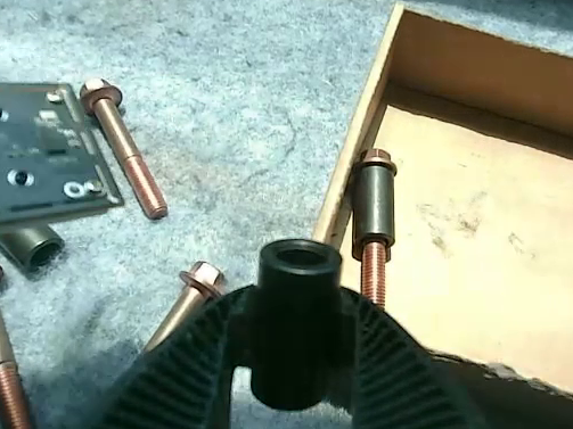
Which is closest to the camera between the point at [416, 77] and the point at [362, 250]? point at [362, 250]
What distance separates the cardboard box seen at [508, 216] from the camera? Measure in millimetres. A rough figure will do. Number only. 240
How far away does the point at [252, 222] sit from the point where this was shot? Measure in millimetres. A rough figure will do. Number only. 234
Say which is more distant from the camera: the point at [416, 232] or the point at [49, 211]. point at [416, 232]
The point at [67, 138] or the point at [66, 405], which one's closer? point at [67, 138]
